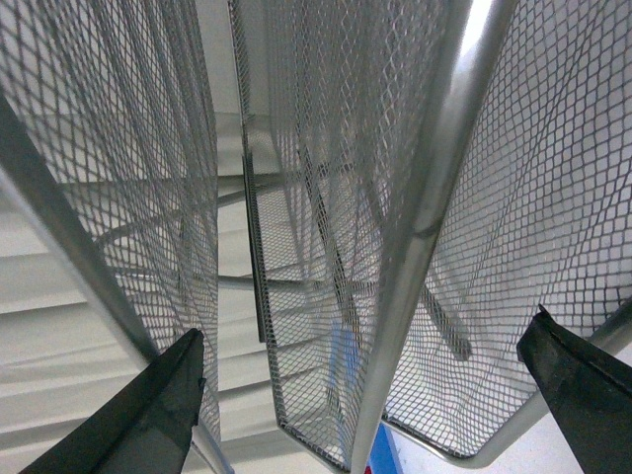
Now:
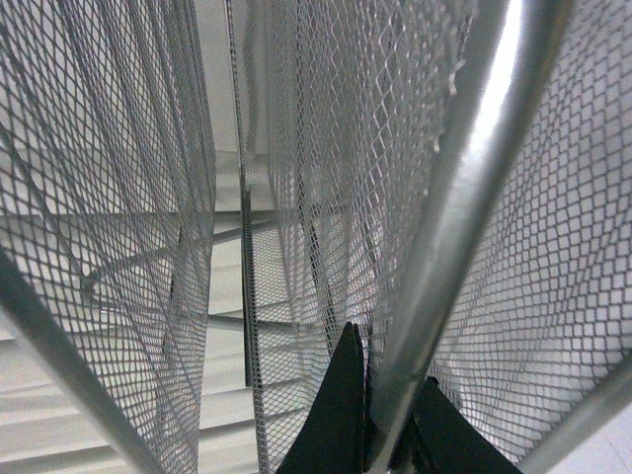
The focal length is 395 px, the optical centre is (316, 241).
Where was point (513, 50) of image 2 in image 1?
out of view
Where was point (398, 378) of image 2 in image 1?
on the gripper
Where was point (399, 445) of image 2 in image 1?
on the gripper
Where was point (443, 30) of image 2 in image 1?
out of view
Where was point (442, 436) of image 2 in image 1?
on the gripper
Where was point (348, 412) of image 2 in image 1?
on the gripper
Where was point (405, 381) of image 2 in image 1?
on the gripper
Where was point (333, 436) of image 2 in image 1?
on the gripper
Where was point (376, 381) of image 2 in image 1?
on the gripper
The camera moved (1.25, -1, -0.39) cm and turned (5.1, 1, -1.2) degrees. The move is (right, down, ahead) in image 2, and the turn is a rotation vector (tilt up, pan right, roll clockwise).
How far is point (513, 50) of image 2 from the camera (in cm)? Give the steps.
Match in image 1: out of view, so can't triangulate
Depth by eye ≈ 5.8 cm
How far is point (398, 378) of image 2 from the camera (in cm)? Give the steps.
Match in image 1: it moves with the camera, so can't triangulate
Depth by eye ≈ 7.2 cm
